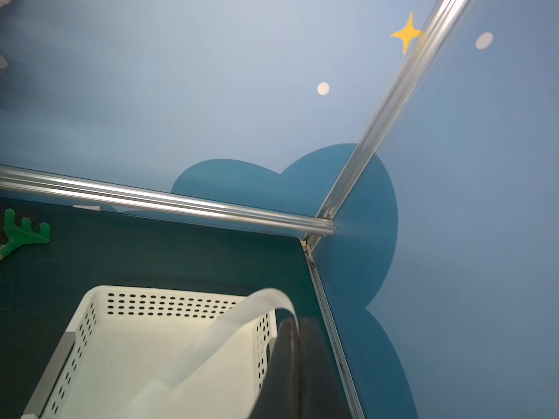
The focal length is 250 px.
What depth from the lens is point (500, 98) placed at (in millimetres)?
375

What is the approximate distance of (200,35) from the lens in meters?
0.427

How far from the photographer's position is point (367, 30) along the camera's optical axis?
1.525 feet

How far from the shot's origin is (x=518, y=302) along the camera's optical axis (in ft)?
1.038

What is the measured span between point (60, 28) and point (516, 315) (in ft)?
2.537

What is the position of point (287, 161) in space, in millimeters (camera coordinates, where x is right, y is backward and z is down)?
(21, -601, -112)

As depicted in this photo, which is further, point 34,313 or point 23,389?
point 34,313

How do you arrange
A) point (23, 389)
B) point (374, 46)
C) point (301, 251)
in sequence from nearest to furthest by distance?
point (23, 389) < point (374, 46) < point (301, 251)

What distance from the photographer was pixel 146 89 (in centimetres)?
45.8

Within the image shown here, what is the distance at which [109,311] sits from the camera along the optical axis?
0.422 m

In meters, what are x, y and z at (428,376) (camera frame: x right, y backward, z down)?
(0.249, -0.409, 0.257)

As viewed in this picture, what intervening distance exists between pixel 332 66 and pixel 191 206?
1.422 feet

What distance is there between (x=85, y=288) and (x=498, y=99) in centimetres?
77.4

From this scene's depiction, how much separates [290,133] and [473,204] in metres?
0.371

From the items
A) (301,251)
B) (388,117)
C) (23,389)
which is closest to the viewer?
(23,389)

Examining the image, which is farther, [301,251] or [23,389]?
[301,251]

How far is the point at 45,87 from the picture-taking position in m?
0.433

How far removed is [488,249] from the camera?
35.9 cm

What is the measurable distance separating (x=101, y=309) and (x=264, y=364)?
283 millimetres

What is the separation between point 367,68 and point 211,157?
386 mm

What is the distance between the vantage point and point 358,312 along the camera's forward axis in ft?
1.896

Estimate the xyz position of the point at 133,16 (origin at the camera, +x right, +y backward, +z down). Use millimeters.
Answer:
(-238, -397, -294)

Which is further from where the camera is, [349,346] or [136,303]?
[349,346]
